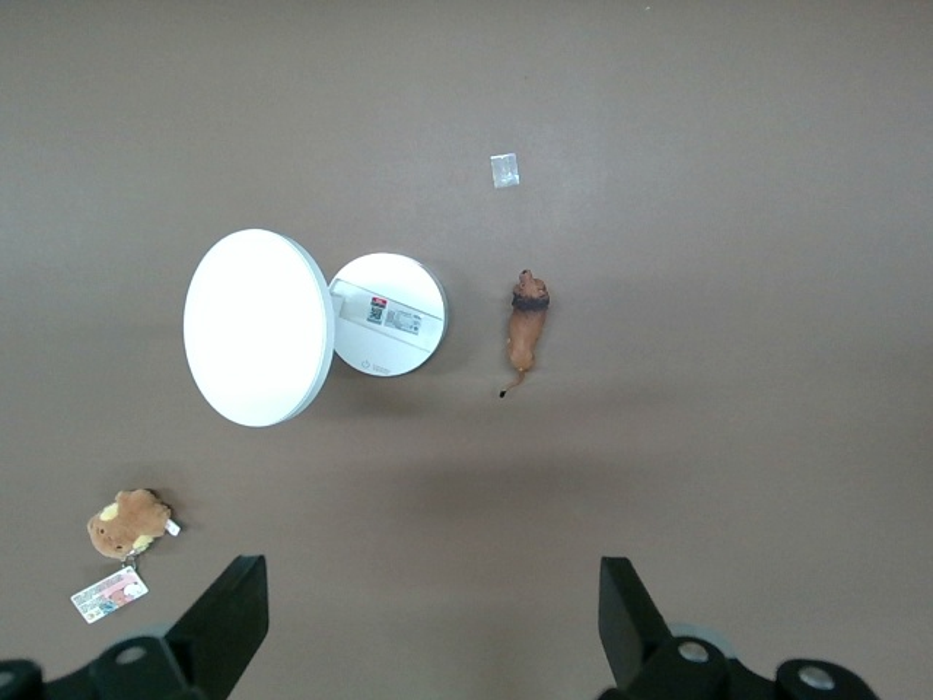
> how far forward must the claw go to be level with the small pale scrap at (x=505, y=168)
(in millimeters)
396 millimeters
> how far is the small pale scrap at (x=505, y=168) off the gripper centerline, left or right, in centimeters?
4.2 centimeters to the right
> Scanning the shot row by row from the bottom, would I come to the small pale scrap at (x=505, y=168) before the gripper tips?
no
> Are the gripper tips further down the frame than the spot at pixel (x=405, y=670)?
no
